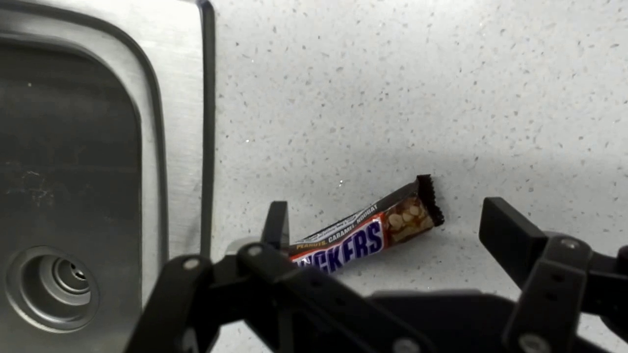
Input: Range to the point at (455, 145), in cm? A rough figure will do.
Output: 22 cm
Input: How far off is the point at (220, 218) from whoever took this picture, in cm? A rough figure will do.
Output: 25 cm
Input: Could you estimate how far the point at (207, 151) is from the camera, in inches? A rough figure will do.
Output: 9 in
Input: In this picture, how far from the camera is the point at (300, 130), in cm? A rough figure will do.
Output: 23 cm
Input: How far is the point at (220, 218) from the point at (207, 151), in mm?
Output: 47 mm
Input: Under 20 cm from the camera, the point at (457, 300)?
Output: yes
